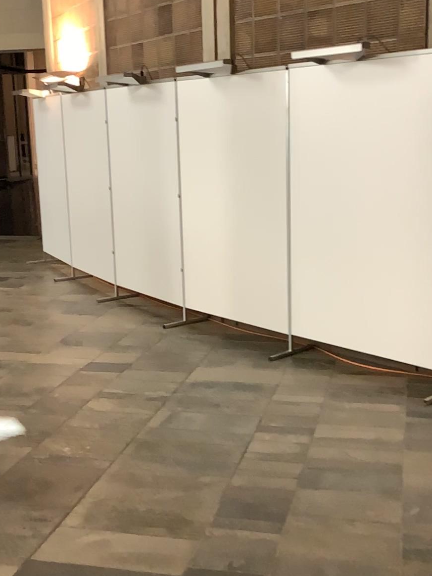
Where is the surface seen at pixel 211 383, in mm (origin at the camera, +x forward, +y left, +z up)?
(4889, 28, -589)

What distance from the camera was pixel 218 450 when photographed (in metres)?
3.92

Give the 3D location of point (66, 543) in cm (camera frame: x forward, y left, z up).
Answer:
(310, 58, -99)

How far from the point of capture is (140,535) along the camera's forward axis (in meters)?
3.14

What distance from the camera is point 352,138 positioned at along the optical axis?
4.79 metres

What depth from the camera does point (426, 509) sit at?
3263 millimetres

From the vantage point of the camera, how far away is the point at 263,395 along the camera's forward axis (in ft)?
15.3

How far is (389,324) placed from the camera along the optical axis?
484 centimetres

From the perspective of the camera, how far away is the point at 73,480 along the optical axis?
11.9 feet

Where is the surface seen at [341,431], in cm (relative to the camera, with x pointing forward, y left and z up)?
(409, -64, -74)

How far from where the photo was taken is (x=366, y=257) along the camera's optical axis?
4858 millimetres

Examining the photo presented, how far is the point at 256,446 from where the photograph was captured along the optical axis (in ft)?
12.9
